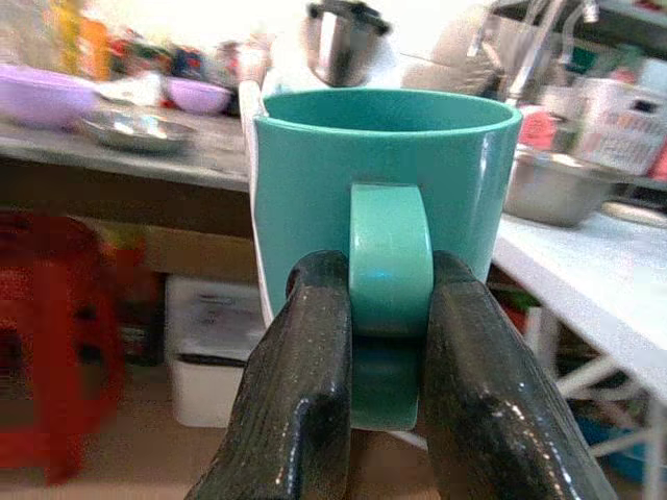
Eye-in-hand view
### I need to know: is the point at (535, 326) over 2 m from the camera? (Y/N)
N

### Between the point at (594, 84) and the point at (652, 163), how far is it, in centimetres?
approx. 26.9 cm

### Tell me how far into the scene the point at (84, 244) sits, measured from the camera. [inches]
approx. 34.1 in

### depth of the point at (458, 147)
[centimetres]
approx. 9.4 cm

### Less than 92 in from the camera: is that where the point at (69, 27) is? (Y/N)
Y

